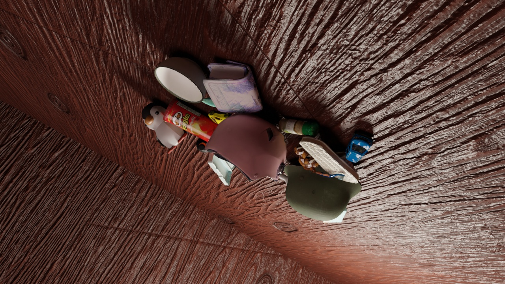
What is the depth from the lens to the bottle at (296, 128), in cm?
99.6
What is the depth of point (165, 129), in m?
1.312
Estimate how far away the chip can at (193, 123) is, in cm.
126.2
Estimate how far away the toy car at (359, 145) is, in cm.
94.5
